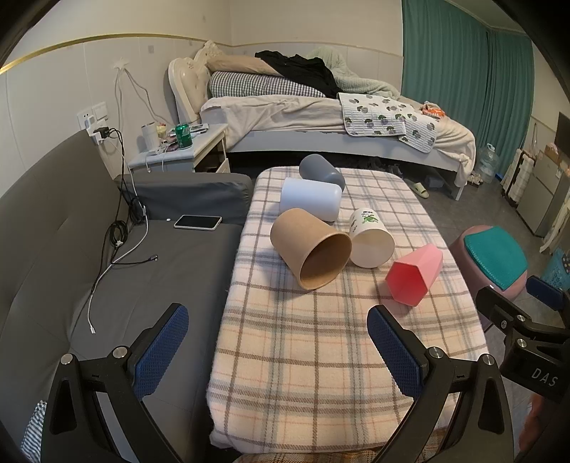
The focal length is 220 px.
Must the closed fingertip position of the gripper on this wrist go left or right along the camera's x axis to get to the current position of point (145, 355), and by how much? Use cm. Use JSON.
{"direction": "left", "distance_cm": 5.0}

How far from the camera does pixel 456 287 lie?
269mm

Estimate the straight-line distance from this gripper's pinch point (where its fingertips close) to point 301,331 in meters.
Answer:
0.144

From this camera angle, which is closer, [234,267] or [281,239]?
[281,239]

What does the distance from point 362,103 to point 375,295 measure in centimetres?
128.8

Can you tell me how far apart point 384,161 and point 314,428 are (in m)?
1.739

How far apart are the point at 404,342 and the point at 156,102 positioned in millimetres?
1426

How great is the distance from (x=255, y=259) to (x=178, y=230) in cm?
47.3

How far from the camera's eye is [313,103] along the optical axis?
1102 mm

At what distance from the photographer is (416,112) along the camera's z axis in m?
1.038

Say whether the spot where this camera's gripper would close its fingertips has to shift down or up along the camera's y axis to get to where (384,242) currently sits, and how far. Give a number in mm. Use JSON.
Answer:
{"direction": "up", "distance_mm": 36}

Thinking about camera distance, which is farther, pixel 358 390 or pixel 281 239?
pixel 281 239

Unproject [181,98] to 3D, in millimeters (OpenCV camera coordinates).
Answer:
(-581, -886, 1024)

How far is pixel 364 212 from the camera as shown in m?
0.325

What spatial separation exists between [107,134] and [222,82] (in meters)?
0.968

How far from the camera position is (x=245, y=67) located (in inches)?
45.86

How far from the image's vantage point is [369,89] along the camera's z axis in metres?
1.223

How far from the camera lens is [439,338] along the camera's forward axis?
21.7 cm

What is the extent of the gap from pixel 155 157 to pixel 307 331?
95.7cm

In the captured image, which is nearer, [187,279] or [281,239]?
[281,239]

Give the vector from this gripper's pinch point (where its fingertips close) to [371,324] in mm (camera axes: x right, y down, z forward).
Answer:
(51, 9, -26)

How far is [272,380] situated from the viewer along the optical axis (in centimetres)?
20.9

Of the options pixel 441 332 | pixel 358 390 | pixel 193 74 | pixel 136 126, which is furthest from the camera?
pixel 193 74

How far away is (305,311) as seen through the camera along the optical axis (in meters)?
0.271

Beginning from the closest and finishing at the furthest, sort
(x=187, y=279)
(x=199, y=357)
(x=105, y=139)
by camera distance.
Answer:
(x=199, y=357) → (x=187, y=279) → (x=105, y=139)

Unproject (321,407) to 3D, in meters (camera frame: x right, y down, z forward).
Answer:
(0.047, 0.174, 0.182)

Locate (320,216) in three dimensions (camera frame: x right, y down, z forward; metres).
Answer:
(0.076, -0.049, 0.375)
